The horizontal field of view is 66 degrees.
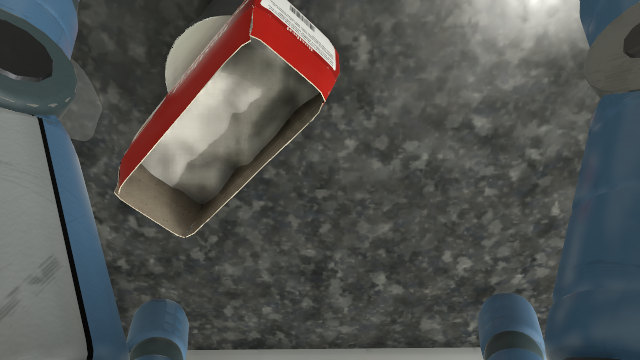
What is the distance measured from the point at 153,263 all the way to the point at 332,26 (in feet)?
1.08

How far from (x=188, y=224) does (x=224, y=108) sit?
0.255 feet

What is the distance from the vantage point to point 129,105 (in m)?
0.45

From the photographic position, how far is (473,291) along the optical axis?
0.57m

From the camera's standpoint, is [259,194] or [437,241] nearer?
[259,194]

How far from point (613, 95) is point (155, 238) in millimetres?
518

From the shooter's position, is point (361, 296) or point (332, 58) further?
point (361, 296)

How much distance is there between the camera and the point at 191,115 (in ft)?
1.01

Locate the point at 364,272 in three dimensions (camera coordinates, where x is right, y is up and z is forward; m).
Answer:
(0.050, -0.104, 0.560)

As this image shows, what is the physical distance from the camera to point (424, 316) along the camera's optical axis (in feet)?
1.97

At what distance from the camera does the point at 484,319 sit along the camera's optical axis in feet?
0.60

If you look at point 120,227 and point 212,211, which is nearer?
point 212,211

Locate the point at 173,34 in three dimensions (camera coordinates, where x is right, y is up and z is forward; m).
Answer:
(-0.121, 0.120, 0.411)

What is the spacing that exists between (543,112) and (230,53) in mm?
319

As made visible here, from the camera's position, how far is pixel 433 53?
41.8cm

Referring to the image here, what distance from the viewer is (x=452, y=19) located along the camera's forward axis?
40.2 centimetres

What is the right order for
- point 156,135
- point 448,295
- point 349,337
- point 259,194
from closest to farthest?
point 156,135, point 259,194, point 448,295, point 349,337

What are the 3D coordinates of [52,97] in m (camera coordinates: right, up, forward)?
(-0.039, 0.012, 0.073)

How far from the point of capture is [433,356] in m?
0.62

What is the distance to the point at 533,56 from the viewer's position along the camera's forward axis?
1.373 feet

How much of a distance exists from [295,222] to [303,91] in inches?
9.58

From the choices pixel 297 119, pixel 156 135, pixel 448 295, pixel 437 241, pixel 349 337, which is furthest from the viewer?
pixel 349 337

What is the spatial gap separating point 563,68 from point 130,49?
1.204 ft
